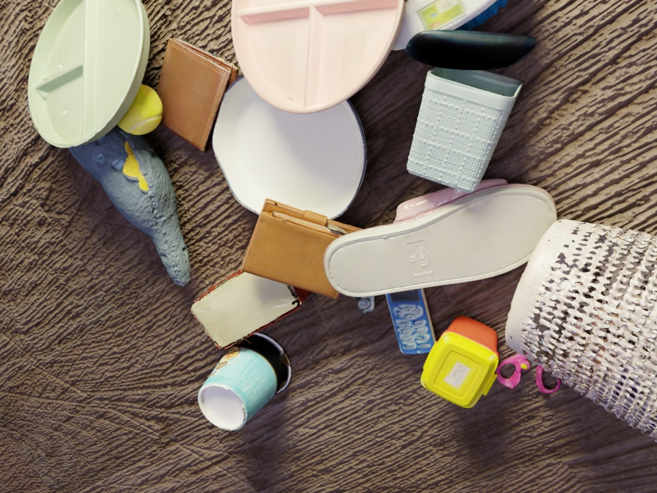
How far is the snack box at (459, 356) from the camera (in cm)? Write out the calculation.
Endpoints: (484, 324), (444, 399)
Real size ≈ 10.6 cm
Size in the image = √((484 − 444)² + (399 − 324)²) = 85 px
Focal length ≈ 630 px
Depth = focal length × real size ÷ size in the image = 630 × 10.6 ÷ 85 = 78.6 cm
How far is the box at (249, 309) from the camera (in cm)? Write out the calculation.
Endpoints: (217, 347), (307, 291)
Real size ≈ 14.9 cm
Size in the image = √((307 − 217)² + (347 − 291)²) = 106 px
Depth = focal length × real size ÷ size in the image = 630 × 14.9 ÷ 106 = 88.6 cm
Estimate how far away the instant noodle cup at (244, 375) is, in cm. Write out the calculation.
Endpoints: (205, 417), (283, 347)
Real size ≈ 15.3 cm
Size in the image = √((283 − 205)² + (417 − 347)²) = 105 px
Depth = focal length × real size ÷ size in the image = 630 × 15.3 ÷ 105 = 91.8 cm
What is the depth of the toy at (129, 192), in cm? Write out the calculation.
Endpoints: (77, 145), (187, 283)
Real size ≈ 24.9 cm
Size in the image = √((187 − 77)² + (283 − 145)²) = 176 px
Depth = focal length × real size ÷ size in the image = 630 × 24.9 ÷ 176 = 89.1 cm
